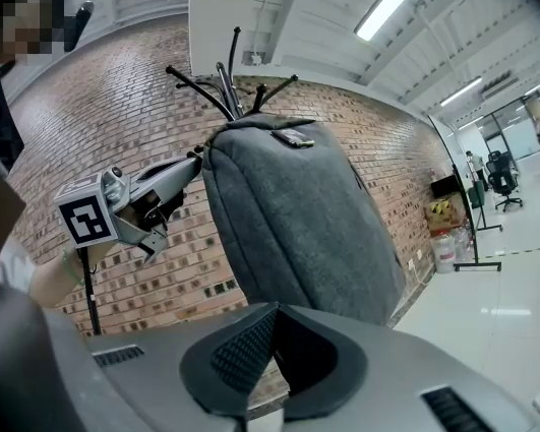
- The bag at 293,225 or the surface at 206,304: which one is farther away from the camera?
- The surface at 206,304 is more distant.
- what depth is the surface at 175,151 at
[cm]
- Close to 79.4 cm.
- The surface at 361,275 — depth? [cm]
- The surface at 361,275 sits about 14.7 cm away.
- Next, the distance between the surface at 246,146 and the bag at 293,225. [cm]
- roughly 11.3 cm
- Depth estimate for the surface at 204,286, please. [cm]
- 68.0 cm or so.
